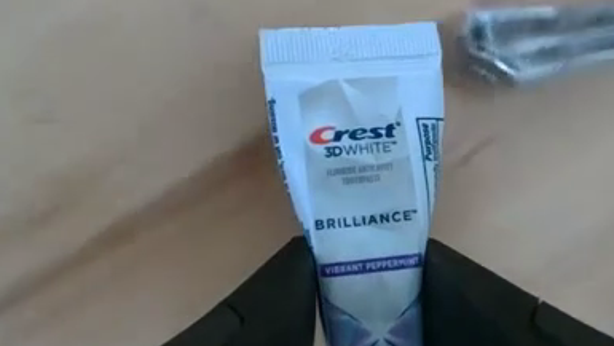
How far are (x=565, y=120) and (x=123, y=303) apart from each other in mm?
114

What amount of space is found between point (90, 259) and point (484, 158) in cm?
9.5

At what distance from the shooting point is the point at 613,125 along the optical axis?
128mm

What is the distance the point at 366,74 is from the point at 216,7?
0.039m

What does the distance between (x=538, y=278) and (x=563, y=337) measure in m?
0.071

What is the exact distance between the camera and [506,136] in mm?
125

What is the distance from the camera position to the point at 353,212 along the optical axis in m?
0.097

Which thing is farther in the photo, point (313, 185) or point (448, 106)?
point (448, 106)

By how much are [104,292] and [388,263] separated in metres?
0.065

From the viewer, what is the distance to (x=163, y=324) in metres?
0.119

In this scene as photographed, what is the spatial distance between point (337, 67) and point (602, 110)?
0.073m

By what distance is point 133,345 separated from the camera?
118 mm

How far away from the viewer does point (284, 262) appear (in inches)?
3.64

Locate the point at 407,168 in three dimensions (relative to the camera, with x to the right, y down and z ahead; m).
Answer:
(0.019, -0.001, 0.098)

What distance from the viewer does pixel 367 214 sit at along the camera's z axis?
9.7 centimetres

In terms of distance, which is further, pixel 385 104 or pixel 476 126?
pixel 476 126

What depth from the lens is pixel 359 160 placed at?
0.098 m

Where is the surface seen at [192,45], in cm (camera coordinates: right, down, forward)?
(-2.5, -2.8, 11.5)

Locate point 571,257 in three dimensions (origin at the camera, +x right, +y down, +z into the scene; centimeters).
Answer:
(6.8, 2.2, 12.9)

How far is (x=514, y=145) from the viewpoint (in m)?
0.125
